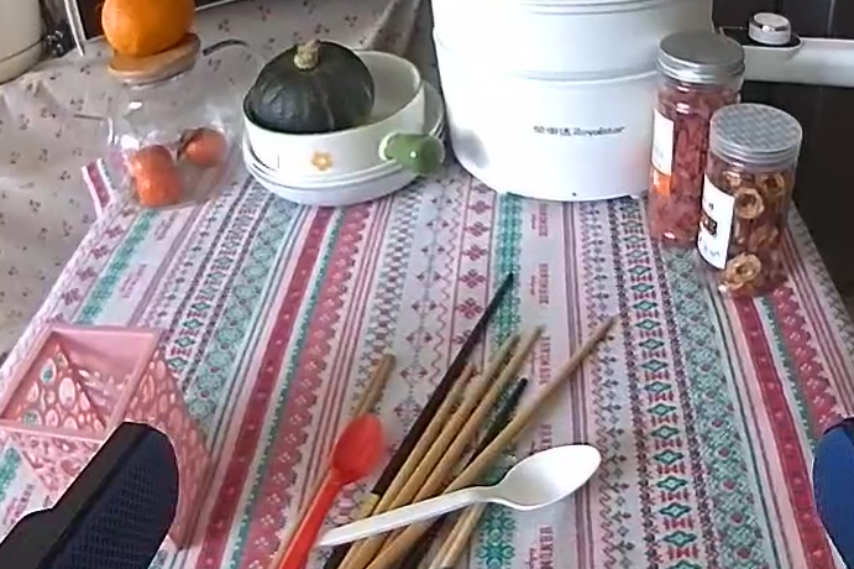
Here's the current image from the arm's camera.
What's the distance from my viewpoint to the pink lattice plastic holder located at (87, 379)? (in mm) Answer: Roughly 369 millimetres.
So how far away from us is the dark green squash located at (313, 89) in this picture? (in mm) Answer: That's 568 millimetres.
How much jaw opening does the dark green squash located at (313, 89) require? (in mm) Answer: Something like 99 millimetres.
